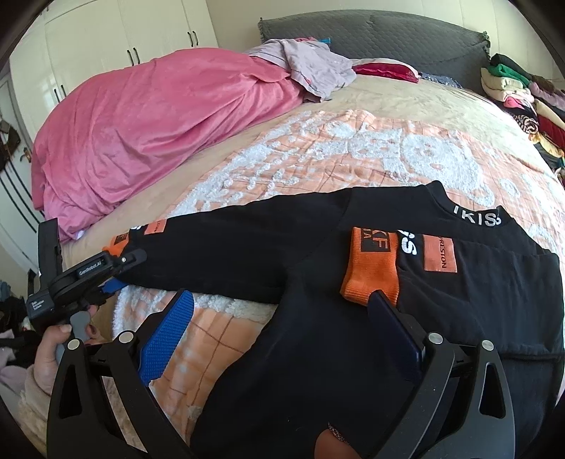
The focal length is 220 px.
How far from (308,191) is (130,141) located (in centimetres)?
39.6

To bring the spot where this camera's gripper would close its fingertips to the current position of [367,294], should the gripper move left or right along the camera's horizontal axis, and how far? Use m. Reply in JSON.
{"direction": "right", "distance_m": 0.070}

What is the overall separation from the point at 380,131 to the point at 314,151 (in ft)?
0.604

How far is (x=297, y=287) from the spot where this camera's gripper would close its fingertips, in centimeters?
5.6

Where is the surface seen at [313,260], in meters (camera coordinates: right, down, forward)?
(0.032, 0.028, 0.212)

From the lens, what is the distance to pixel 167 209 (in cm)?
34.9

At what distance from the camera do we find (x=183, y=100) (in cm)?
40.1

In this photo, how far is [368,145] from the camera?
381mm

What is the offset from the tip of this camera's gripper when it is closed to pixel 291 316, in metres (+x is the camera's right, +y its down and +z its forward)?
(0.008, 0.032, 0.036)

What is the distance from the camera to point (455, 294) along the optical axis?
153 mm

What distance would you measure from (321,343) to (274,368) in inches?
1.68

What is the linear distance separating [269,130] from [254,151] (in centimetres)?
11.6

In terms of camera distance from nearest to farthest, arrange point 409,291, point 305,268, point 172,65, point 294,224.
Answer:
point 409,291 → point 305,268 → point 294,224 → point 172,65

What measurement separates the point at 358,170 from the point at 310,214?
0.135 metres

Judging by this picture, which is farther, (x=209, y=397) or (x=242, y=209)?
(x=242, y=209)

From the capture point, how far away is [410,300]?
15.0 cm

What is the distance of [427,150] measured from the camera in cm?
34.3

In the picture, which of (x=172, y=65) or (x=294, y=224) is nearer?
(x=294, y=224)

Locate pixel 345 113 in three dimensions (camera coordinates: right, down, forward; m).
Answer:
(0.164, -0.297, 0.472)

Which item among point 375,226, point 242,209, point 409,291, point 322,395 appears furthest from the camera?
point 242,209

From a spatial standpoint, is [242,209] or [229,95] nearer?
[242,209]

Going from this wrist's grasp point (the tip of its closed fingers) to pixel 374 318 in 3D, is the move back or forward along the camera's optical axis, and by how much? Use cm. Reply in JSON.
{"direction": "back", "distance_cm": 3.2}

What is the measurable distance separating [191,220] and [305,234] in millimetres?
172

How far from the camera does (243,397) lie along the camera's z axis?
130mm

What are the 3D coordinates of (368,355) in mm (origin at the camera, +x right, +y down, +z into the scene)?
(69, 98, 140)

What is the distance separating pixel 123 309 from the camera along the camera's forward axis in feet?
0.732

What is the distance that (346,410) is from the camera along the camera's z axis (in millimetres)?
113
